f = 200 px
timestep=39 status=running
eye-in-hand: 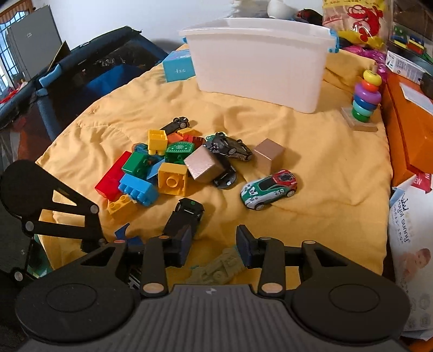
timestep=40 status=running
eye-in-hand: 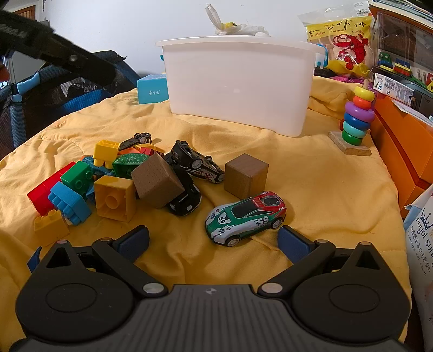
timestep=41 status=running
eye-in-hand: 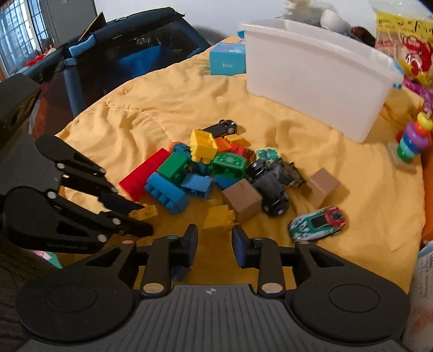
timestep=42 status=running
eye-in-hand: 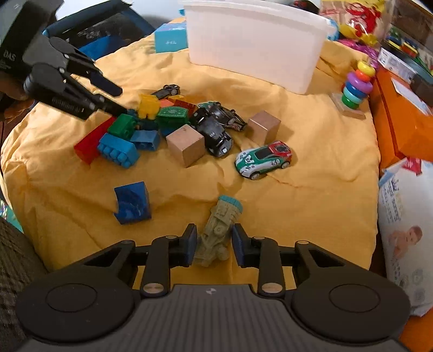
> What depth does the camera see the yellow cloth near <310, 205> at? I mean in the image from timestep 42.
Maybe 176 millimetres.
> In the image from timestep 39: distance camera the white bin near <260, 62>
261 millimetres or so.
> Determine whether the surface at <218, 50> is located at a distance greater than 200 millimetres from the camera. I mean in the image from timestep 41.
Yep
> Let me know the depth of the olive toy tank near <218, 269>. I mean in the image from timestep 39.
Roughly 155 millimetres from the viewpoint.
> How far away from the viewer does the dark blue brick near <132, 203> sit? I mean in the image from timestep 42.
About 164 millimetres.
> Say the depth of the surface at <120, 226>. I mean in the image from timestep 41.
153 millimetres.
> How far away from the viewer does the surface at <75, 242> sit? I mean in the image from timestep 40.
127 millimetres, roughly.
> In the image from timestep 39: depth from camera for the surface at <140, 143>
Close to 266 millimetres.
